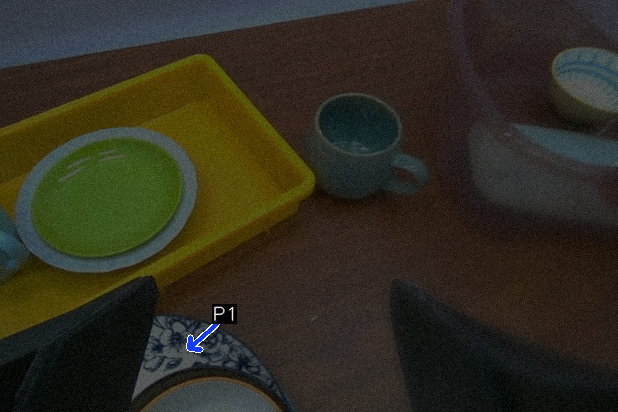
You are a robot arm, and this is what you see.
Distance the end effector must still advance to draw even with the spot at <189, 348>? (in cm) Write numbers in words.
Seven centimetres
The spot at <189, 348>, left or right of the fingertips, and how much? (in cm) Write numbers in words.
Eight centimetres to the left
